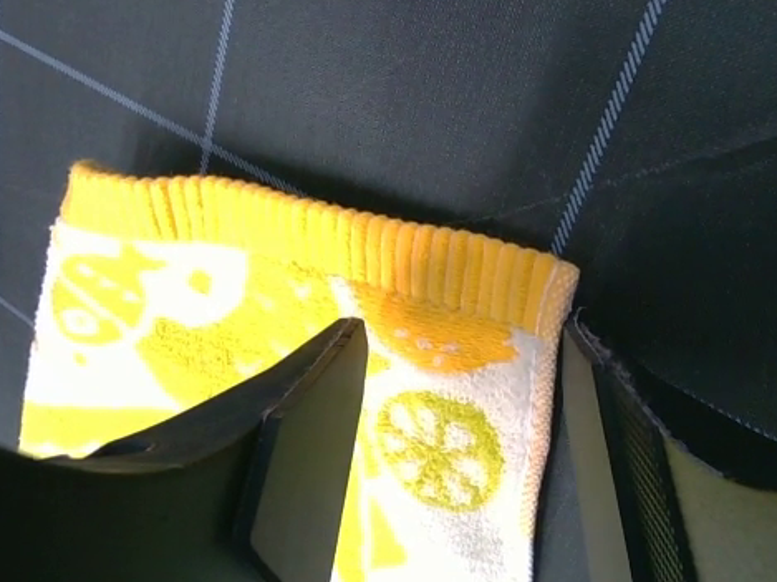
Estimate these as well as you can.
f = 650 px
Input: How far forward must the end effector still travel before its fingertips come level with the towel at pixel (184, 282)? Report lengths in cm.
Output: Approx. 2.8 cm
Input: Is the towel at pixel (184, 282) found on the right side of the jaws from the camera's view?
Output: No
